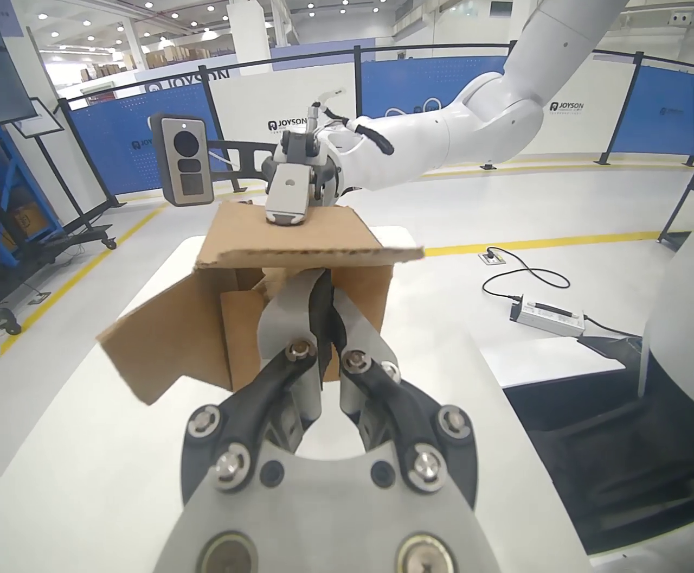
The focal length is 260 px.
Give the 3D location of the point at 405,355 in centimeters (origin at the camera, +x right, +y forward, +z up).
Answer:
(10.5, 36.6, -9.0)

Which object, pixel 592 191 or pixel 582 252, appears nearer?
pixel 582 252

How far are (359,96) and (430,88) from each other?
0.703m

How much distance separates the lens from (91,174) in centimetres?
275.9

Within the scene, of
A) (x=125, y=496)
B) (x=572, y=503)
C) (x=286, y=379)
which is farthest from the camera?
(x=572, y=503)

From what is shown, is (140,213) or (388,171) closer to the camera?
(388,171)

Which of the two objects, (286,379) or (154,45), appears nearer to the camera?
(286,379)

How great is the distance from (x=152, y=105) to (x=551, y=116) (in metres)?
4.162

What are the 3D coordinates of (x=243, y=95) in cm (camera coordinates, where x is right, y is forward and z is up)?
(-85.9, 243.4, 189.9)

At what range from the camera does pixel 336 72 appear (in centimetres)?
233.5

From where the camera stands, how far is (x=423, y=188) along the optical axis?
2.660m

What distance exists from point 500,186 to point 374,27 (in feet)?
15.731

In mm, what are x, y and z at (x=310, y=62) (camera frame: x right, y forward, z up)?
(-201, 2410, 2214)

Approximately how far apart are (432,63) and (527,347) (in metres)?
2.860

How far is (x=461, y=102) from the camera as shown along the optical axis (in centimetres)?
36.5

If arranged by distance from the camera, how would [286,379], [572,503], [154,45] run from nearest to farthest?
[286,379]
[572,503]
[154,45]

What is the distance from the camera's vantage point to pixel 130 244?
7.065 ft

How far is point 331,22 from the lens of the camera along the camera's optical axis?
4.734 metres

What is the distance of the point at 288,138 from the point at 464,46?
3.448 metres

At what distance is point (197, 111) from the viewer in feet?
8.156

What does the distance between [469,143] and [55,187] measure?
3.508m

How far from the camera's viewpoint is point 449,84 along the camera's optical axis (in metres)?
2.424

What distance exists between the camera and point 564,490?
47.5cm
